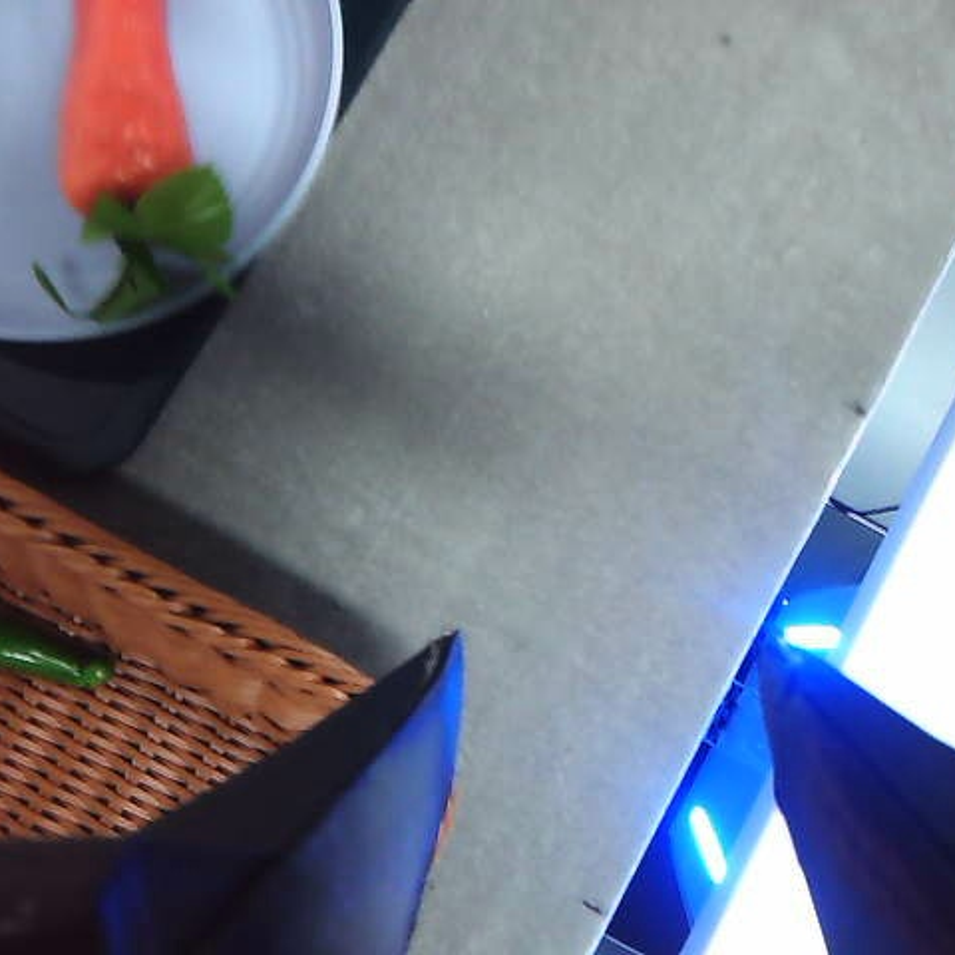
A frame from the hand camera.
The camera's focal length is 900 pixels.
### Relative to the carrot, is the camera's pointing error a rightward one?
yes

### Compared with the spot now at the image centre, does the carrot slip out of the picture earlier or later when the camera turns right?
earlier

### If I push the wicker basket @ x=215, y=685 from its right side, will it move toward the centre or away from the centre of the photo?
away from the centre

